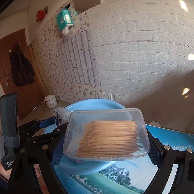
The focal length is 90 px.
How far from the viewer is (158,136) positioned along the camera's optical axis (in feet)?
0.746

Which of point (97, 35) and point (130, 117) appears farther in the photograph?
point (97, 35)

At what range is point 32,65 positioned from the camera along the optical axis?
161.1cm

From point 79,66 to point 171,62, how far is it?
868 millimetres

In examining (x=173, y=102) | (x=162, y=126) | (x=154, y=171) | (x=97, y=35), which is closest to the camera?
(x=154, y=171)

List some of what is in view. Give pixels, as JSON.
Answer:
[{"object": "clear toothpick box", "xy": [108, 132]}]

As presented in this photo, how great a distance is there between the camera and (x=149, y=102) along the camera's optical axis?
2.279 ft

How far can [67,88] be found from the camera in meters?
1.368

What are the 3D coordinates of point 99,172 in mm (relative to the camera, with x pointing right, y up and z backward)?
(2, -197, -179)

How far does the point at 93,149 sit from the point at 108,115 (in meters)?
0.047

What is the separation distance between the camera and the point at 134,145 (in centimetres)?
8.3

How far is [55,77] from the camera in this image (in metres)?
1.411

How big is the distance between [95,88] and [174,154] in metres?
0.966

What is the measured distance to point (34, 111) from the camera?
1.784 meters

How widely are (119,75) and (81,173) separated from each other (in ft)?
2.410

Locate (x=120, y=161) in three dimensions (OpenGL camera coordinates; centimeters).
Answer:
(5.9, -17.5, -19.5)

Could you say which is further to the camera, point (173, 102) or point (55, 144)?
point (173, 102)

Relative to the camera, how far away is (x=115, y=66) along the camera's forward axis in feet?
2.352
